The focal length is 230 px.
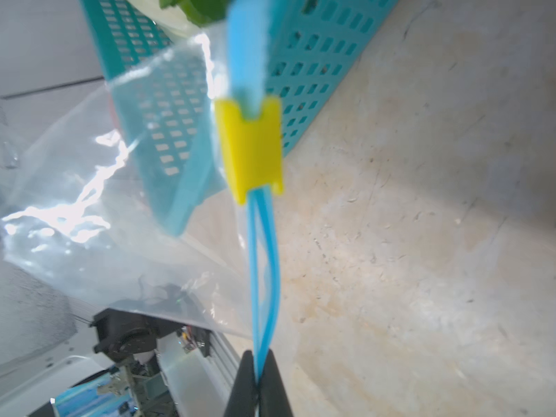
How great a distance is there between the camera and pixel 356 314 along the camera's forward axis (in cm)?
17.2

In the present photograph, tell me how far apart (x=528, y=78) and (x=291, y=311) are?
0.206 metres

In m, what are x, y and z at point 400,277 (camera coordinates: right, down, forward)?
(0.073, 0.039, 0.145)

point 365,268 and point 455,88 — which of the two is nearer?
point 455,88

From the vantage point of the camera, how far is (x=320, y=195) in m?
0.178

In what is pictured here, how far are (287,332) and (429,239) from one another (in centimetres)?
16.3

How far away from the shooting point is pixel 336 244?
17.5 centimetres

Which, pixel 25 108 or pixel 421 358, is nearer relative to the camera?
pixel 421 358

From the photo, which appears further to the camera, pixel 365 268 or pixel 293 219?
pixel 293 219

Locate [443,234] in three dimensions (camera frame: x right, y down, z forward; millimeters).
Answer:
(84, 13, 126)

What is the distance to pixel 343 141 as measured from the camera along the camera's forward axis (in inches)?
6.20

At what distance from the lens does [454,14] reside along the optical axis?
0.110 m

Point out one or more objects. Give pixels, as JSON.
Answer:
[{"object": "yellow slider", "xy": [251, 143]}]

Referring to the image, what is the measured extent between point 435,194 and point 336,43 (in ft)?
0.276

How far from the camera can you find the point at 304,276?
0.672ft

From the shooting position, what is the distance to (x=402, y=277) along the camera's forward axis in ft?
0.473

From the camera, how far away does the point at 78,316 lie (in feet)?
1.848

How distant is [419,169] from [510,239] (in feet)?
0.151
